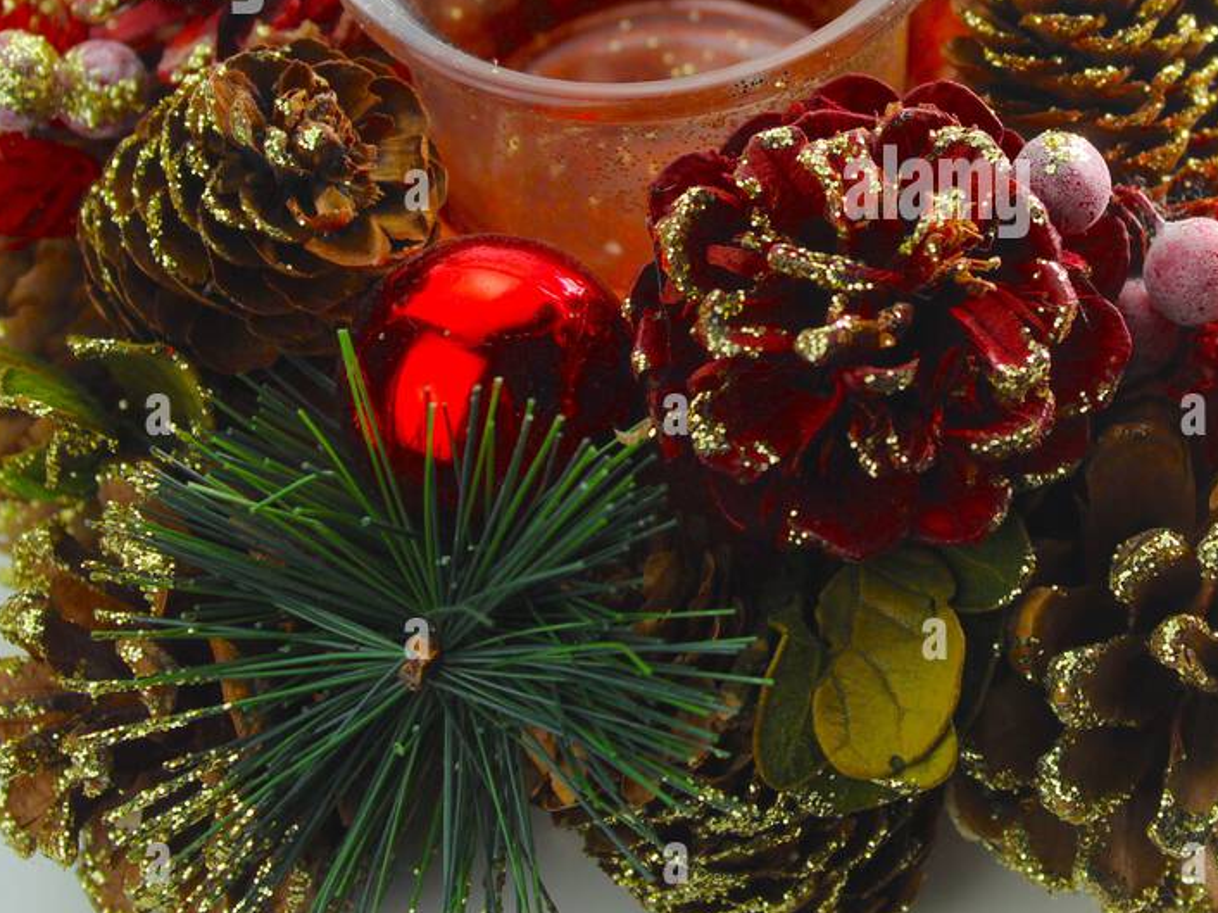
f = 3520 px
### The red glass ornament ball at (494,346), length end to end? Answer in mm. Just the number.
29

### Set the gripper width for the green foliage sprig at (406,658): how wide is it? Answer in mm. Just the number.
65

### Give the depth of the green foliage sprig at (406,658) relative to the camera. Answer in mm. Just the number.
359

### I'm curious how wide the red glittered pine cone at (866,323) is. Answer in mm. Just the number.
50

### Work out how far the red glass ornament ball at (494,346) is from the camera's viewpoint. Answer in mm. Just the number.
371

